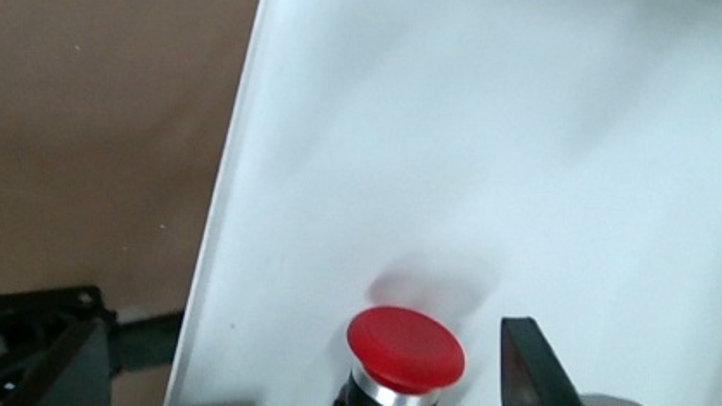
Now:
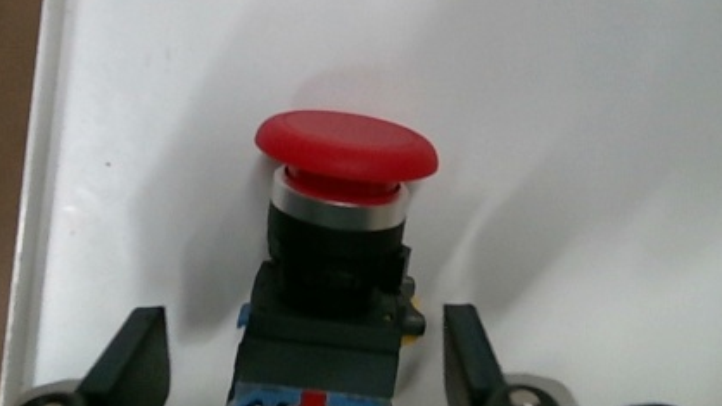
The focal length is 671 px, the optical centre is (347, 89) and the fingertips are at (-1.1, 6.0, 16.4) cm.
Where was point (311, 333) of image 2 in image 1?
out of view
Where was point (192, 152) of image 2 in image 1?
[292, 320]
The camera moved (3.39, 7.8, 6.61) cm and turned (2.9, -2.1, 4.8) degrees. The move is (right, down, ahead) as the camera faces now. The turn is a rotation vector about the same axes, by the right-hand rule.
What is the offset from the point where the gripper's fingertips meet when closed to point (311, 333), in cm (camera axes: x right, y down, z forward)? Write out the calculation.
Same point in image 1: out of view, so can't triangulate
Depth: about 13.4 cm
Right of the camera = (x - centre x) * depth / focal length = (311 - 347) * 13.4 / 671 = -0.7 cm
Down from the camera = (y - centre y) * depth / focal length = (333 - 89) * 13.4 / 671 = 4.9 cm
From the fingertips = (right, down, depth) - fingertips = (-0.7, 4.9, 13.4) - (-1.1, 6.0, 16.4) = (0.4, -1.1, -3.0) cm
Is that point where the fingertips would close? maybe
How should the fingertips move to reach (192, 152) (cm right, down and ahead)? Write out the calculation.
Same point in image 1: (292, 320)
Lens distortion: small
Without the rotation = (292, 320) rotated by (-2.9, 2.1, -4.8) degrees = (337, 361)
Shift in y = 361 - 152 = 209 px
Pixels from centre = 361 - 89 = 272 px
Depth = (focal length * move down - pixels from centre * move ahead) / shift = (671 * 7.8 - 272 * 6.61) / 209 = (5233.8 - 1797.92) / 209 = 3435.88 / 209 = 16.4 cm
Right of the camera = (x - centre x) * depth / focal length = (192 - 347) * 16.4 / 671 = -3.8 cm
Down from the camera = (y - centre y) * depth / focal length = (152 - 89) * 16.4 / 671 = 1.5 cm
From the fingertips = (right, down, depth) - fingertips = (-3.8, 1.5, 16.4) - (-1.1, 6.0, 16.4) = (-2.7, -4.5, 0.0) cm
Is that point where the fingertips would close? no
